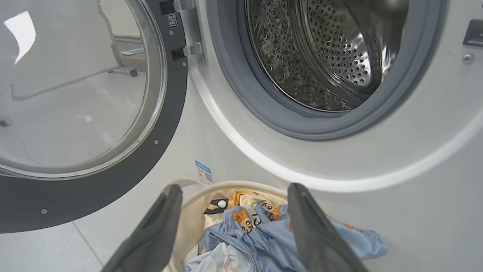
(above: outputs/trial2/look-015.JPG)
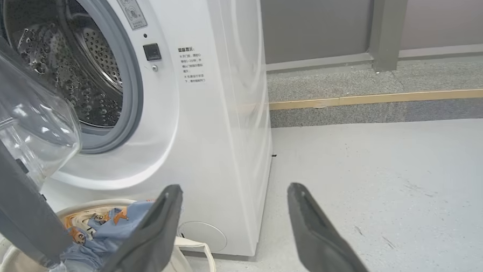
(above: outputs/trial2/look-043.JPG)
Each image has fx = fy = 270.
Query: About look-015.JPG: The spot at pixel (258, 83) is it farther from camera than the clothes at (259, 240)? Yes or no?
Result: Yes
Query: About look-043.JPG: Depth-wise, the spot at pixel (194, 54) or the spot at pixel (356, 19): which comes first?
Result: Closer: the spot at pixel (194, 54)
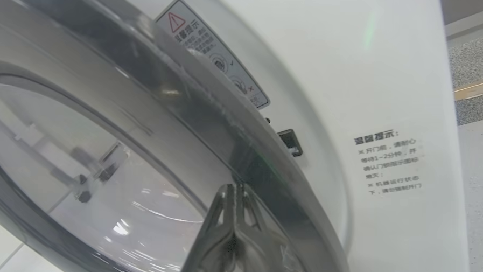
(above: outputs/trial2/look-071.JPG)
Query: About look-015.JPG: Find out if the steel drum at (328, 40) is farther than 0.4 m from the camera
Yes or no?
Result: Yes
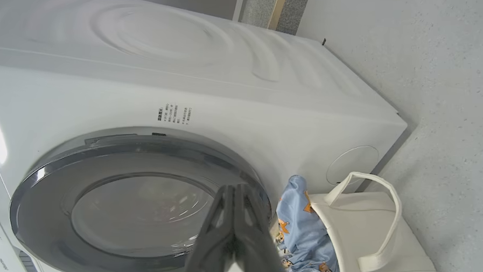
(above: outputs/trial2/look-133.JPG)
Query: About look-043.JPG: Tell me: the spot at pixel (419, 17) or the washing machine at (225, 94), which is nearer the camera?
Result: The washing machine at (225, 94) is closer.
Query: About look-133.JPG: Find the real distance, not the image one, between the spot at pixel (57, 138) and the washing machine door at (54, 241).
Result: Looks like 0.264 m.
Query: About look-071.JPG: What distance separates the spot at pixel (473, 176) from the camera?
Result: Roughly 0.626 m from the viewpoint.
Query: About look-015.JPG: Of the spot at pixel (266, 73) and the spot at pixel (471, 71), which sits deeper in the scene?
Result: The spot at pixel (266, 73) lies farther out.
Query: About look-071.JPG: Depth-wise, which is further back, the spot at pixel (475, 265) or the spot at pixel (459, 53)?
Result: The spot at pixel (459, 53) is the farther one.
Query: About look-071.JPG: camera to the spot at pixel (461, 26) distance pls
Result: Approximately 0.893 m.
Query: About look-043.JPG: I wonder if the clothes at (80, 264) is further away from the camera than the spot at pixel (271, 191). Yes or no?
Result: No
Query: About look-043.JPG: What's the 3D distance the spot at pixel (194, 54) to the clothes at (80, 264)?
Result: Around 0.393 m.
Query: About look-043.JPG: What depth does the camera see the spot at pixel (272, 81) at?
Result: It's roughly 1.260 m from the lens.
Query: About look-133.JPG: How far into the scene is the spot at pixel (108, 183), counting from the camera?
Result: I'd say 0.463 m.
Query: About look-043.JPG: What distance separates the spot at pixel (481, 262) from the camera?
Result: That's 0.523 m.
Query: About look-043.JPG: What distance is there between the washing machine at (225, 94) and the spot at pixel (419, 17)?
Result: Estimated: 1.144 m.
